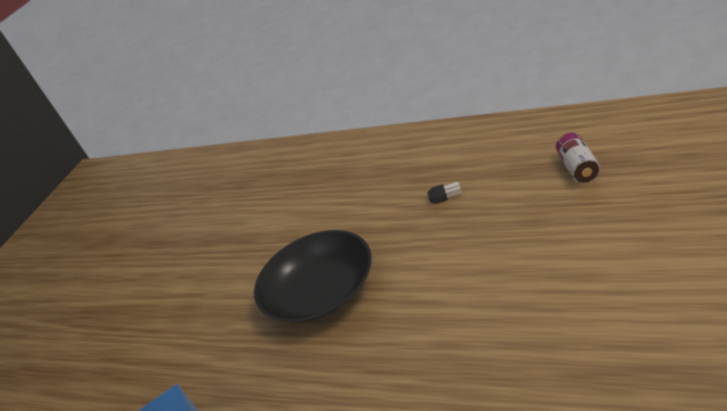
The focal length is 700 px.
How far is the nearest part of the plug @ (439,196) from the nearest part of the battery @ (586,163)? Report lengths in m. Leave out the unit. 0.099
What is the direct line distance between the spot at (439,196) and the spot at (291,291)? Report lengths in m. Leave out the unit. 0.171
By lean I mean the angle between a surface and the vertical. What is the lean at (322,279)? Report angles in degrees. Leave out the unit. 90
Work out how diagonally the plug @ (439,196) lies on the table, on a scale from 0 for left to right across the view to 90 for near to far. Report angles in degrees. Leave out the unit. 5
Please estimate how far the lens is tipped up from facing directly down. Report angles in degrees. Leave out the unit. 55
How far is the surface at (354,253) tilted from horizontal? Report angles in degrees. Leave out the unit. 41
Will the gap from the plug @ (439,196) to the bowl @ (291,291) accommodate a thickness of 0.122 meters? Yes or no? no
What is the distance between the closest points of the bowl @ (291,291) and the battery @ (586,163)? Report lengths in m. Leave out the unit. 0.197
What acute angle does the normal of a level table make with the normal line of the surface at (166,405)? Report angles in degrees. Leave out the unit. 0
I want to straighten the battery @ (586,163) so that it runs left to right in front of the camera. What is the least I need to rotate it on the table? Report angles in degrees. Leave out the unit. 84
